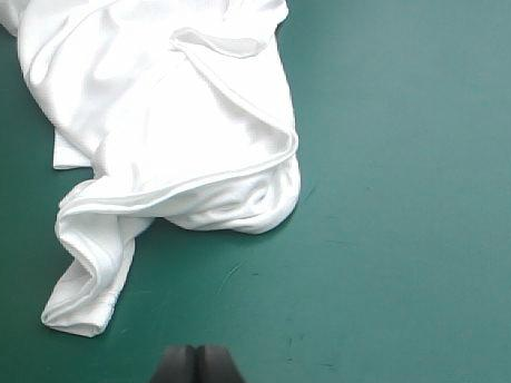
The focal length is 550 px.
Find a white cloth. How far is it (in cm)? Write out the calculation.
Location: (156, 145)
Edges: (54, 166), (296, 147)
Size in pixels = sqrt((296 - 54)^2 + (166 - 147)^2) = 243 px
Real size ≈ 17.2 cm
Depth = focal length * real size / size in pixels = 550 * 17.2 / 243 = 38.9 cm
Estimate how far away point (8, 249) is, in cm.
34.9
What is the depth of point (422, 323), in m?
0.30
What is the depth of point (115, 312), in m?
0.31
